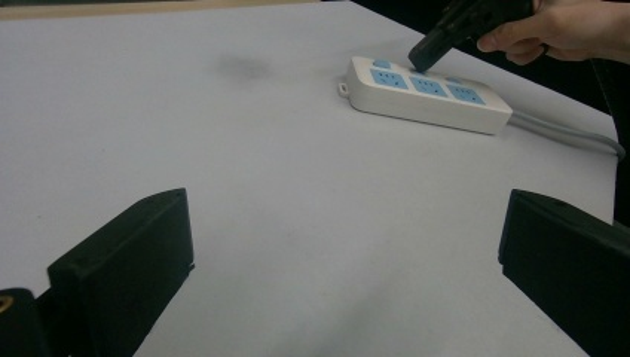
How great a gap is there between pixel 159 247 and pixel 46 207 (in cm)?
14.8

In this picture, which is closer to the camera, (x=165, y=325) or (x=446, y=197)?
(x=165, y=325)

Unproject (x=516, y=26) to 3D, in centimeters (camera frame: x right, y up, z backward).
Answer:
(19.5, 14.8, -31.0)

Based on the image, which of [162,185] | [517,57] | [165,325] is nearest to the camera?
[165,325]

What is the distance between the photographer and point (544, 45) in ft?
1.104

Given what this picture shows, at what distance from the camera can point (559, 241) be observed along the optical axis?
7.3 cm

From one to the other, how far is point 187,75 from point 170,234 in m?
0.263

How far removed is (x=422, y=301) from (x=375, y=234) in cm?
4.8

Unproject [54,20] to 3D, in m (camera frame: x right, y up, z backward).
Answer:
(-0.259, 0.157, -0.317)

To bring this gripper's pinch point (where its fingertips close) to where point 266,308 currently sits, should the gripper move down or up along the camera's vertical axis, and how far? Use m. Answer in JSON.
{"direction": "down", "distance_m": 0.055}

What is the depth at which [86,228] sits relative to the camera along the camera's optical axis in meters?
0.166

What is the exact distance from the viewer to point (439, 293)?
0.181 metres

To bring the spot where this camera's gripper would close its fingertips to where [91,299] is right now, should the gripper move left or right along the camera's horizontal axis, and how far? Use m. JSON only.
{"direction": "left", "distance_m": 0.046}

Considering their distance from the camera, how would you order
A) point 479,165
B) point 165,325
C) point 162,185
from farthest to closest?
point 479,165, point 162,185, point 165,325

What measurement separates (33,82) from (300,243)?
239 mm

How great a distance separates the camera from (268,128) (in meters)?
0.263

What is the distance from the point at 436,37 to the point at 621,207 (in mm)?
236

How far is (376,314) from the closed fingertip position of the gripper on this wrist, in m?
0.083

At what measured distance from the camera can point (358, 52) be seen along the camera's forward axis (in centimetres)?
42.9

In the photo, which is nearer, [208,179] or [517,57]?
[208,179]

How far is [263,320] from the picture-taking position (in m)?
0.151

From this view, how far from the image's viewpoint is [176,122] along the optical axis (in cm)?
24.3

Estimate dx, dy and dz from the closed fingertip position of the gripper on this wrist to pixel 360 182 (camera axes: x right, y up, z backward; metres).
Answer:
(0.024, 0.005, -0.124)

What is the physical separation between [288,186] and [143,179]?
91mm

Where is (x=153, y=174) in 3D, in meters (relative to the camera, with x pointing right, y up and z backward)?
(-0.101, 0.003, -0.202)

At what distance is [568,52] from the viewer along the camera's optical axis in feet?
1.082

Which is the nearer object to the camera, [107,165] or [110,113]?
[107,165]
